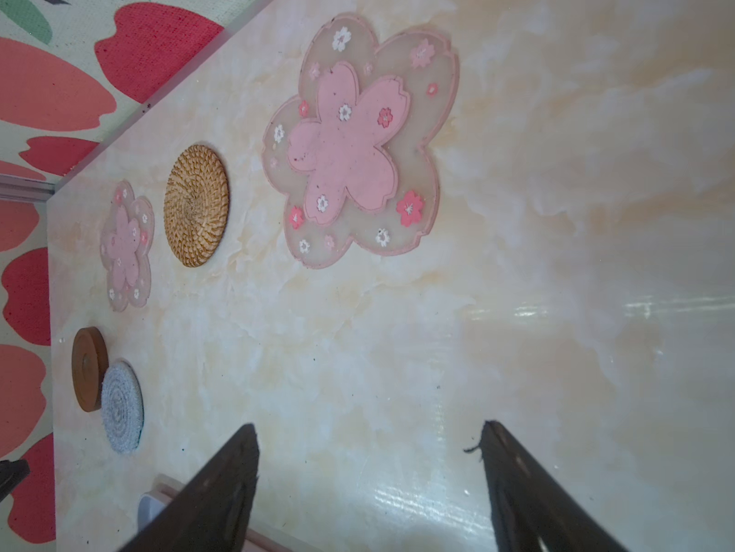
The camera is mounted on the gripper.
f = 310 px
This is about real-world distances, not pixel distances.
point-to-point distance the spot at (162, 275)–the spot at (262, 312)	16.9 centimetres
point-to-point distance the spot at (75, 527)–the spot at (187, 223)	54.8 centimetres
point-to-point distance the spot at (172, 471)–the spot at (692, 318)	43.3 centimetres
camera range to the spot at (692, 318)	11.6 centimetres
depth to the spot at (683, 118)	11.5 centimetres
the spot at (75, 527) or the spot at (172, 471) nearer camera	The spot at (172, 471)
